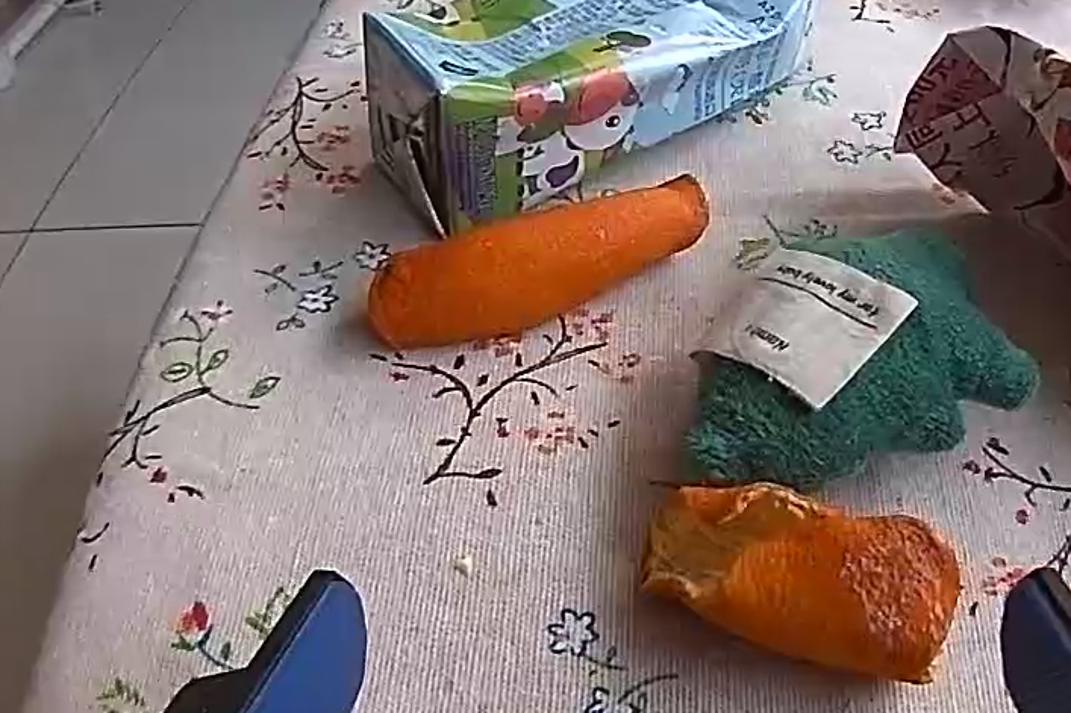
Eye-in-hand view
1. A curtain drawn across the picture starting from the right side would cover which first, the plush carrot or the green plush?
the green plush
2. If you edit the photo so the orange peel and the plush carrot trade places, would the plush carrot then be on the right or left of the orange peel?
right
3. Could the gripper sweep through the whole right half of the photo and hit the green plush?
yes
